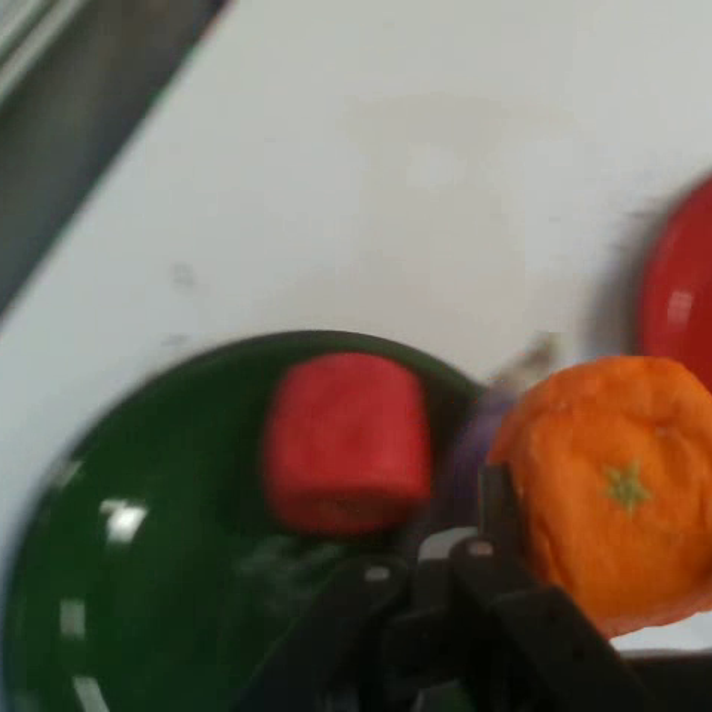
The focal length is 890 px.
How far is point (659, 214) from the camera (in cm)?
49.1
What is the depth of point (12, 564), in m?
0.352
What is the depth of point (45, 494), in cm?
36.3
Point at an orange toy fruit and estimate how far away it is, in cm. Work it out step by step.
Position in the image: (617, 448)
Endpoints: (577, 366), (678, 619)
Apparent size = sqrt((678 - 577)^2 + (619 - 366)^2) = 272 px
Actual size ≈ 5.3 cm
Depth = focal length * actual size / apparent size = 890 * 5.3 / 272 = 17.3 cm
